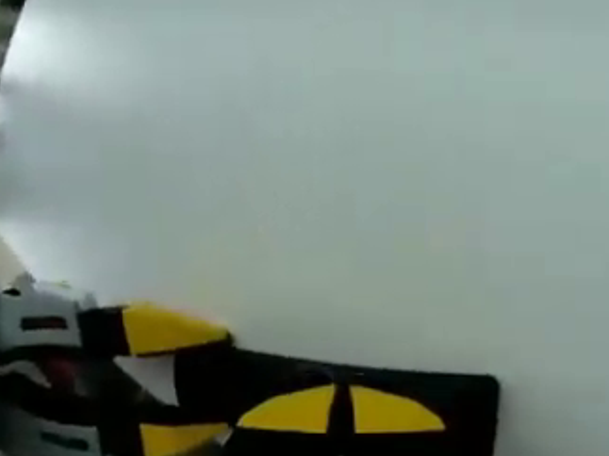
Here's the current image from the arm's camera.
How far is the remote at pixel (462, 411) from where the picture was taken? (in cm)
11.2 cm
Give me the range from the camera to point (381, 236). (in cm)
14.7 cm
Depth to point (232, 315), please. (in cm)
18.7 cm
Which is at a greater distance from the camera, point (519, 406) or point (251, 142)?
Point (251, 142)
